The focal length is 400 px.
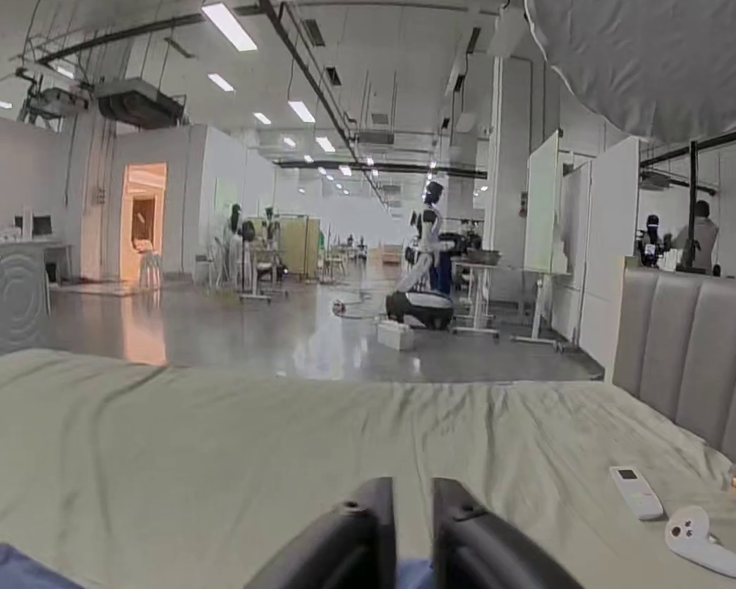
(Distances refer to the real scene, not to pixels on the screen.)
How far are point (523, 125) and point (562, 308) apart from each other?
3.364 metres

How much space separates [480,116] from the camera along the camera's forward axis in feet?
22.357

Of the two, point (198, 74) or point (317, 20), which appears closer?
point (317, 20)

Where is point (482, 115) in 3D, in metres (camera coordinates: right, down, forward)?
(2.049, -3.371, 6.797)

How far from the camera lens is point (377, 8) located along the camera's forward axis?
225.19 inches

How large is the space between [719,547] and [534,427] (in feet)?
1.562

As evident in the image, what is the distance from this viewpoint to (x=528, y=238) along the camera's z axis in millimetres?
4351

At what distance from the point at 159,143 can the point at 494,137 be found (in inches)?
241.00

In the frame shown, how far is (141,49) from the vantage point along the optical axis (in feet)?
18.816

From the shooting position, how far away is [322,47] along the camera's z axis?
6.797 m

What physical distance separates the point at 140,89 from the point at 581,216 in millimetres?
6811

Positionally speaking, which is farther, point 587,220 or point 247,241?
point 247,241

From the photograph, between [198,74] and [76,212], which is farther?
[198,74]

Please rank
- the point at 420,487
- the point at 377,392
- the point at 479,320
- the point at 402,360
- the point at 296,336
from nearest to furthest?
1. the point at 420,487
2. the point at 377,392
3. the point at 402,360
4. the point at 296,336
5. the point at 479,320

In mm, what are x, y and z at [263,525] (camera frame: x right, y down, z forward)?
(-143, 297, 456)

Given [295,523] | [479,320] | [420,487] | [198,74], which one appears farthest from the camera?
[198,74]

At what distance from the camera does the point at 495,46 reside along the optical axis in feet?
13.924

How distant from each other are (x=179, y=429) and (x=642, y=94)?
148.8 cm

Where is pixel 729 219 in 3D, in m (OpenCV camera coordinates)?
(7.079, -1.619, 5.654)

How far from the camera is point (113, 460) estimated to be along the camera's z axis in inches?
21.87

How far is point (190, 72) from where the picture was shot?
659.7 cm

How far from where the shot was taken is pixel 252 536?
1.419ft

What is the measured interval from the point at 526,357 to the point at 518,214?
3104 millimetres
